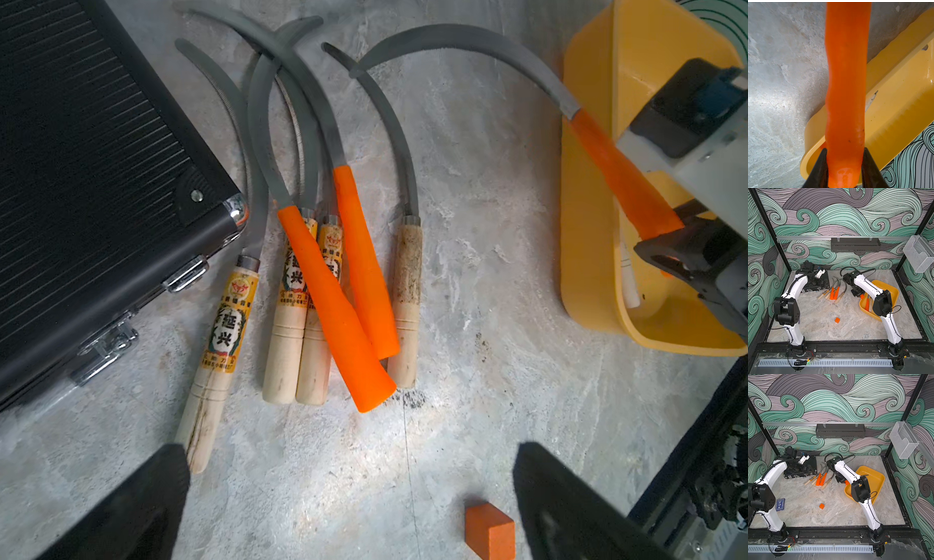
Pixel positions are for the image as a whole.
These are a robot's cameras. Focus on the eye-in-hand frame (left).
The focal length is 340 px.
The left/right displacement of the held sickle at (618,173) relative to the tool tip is 19.5 centimeters to the right.
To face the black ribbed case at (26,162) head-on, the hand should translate 15.9 centimeters to the left and 5.3 centimeters up.
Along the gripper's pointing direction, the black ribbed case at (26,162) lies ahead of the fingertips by 10.8 centimeters.
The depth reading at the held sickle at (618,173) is 24.7 centimeters.
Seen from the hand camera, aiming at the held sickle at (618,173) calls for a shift up.
